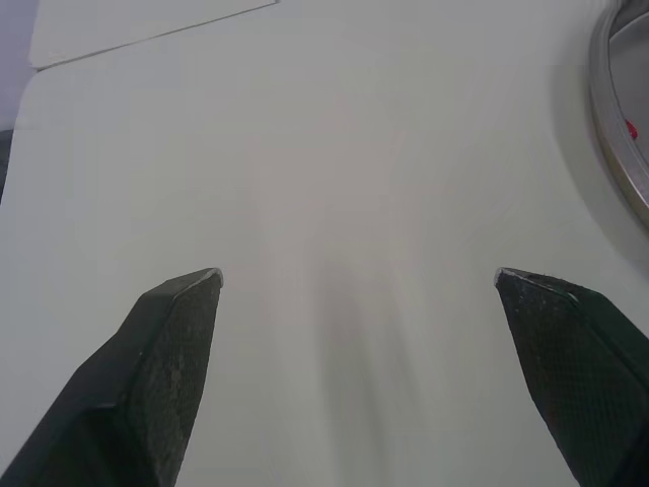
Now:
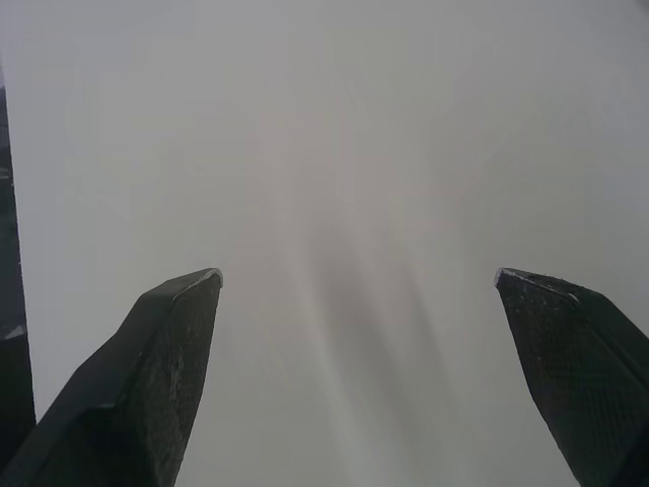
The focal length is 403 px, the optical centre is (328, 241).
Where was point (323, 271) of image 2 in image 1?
[277, 426]
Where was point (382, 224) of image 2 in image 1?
[343, 388]
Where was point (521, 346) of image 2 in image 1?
on the gripper
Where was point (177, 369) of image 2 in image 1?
on the gripper
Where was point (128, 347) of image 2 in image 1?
on the gripper
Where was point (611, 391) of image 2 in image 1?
on the gripper
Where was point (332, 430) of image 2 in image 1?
out of view
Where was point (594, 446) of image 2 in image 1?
on the gripper
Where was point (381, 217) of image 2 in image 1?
[344, 380]
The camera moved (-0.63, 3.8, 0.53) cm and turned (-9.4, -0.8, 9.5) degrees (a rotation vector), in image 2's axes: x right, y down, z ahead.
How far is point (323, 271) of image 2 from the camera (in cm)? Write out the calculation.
Match in image 1: (277, 426)
Lens distortion: small
Without the rotation = (277, 426) rotated by (9.4, 0.8, -9.5) degrees = (310, 356)
Parallax in y = 356 − 271 = 85 px
Pixels from centre = 356 − 241 = 115 px
Depth = (focal length × move down − pixels from centre × move ahead) / parallax = (403 × 3.8 − 115 × 0.53) / 85 = (1531.4 − 60.95) / 85 = 1470.45 / 85 = 17.3 cm
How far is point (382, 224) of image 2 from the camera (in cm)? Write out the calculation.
Match in image 1: (343, 388)
Lens distortion: small
Without the rotation = (343, 388) rotated by (9.4, 0.8, -9.5) degrees = (366, 312)
Parallax in y = 312 − 224 = 88 px
Pixels from centre = 312 − 241 = 71 px
Depth = (focal length × move down − pixels from centre × move ahead) / parallax = (403 × 3.8 − 71 × 0.53) / 88 = (1531.4 − 37.63) / 88 = 1493.77 / 88 = 17.0 cm
